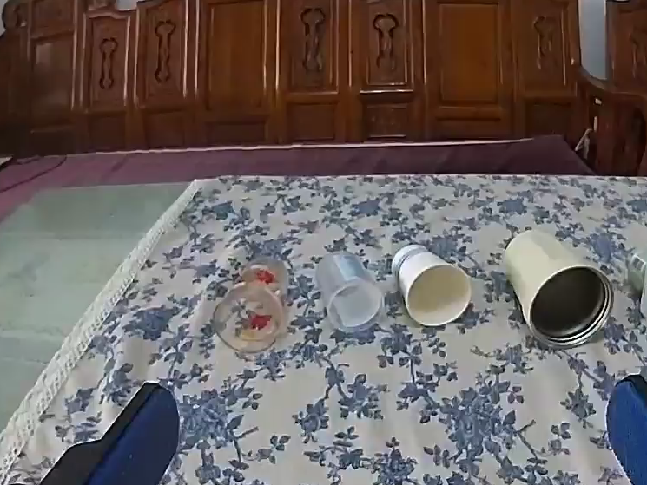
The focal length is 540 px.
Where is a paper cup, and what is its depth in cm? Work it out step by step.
Position in the image: (432, 285)
Opposite edges: (400, 294), (464, 272)
Span in the image = √((464 - 400)² + (294 - 272)²) = 68 px
Physical span ≈ 7.1 cm
Distance from the camera = focal length × physical span / span in the image = 540 × 7.1 / 68 = 56.4 cm
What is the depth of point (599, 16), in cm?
155.2
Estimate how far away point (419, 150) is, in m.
1.458
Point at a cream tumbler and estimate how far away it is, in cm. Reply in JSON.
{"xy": [558, 287], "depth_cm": 54.0}
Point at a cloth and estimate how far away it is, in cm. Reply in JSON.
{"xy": [396, 469], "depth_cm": 38.6}
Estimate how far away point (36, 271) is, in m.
0.663
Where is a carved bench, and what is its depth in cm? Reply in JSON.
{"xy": [309, 53], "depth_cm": 154.9}
